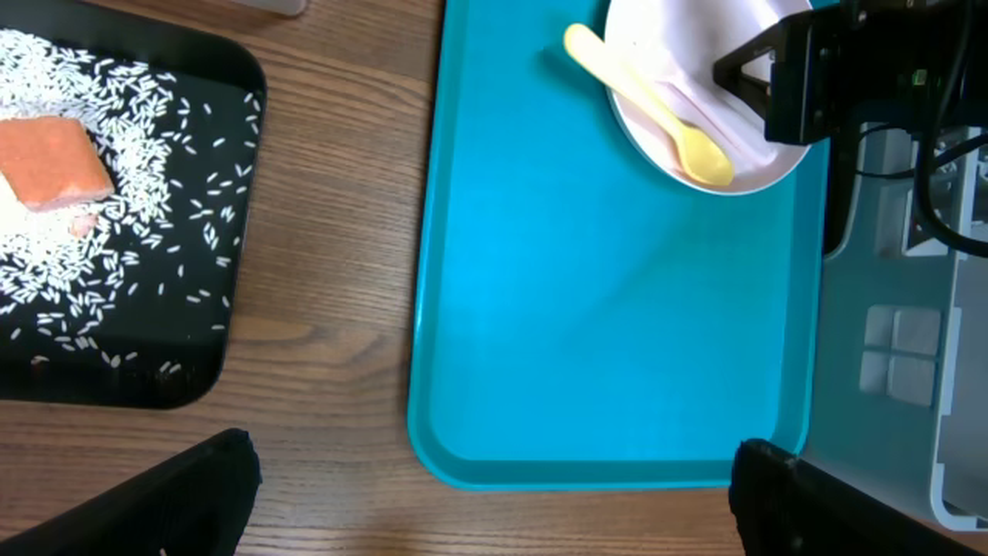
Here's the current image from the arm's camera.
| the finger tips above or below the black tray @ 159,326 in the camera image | below |
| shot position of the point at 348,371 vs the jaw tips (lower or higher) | higher |
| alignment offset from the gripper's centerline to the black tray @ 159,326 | left: 7.2 inches, then down: 2.8 inches |
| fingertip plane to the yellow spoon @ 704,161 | 11.0 inches |
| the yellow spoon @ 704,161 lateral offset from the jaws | right: 5.8 inches |
